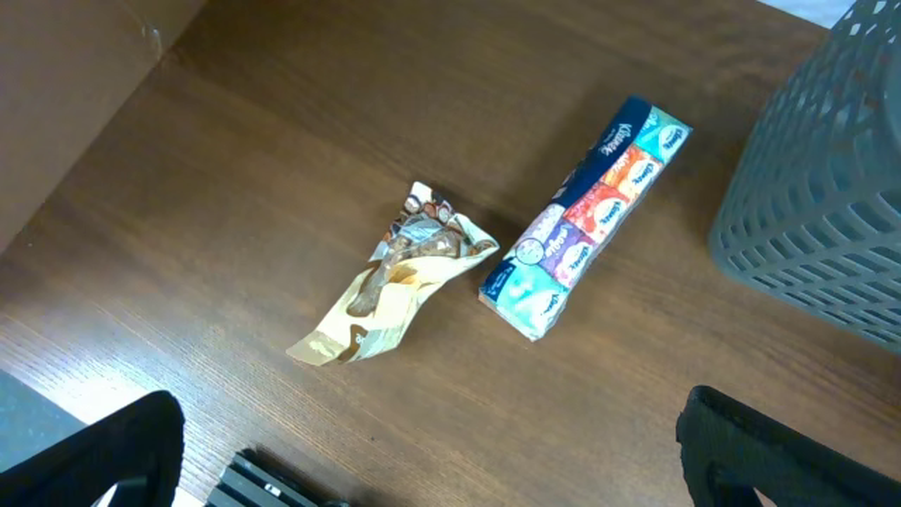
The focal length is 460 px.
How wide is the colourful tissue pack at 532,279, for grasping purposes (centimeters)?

It measures about 6.9cm.

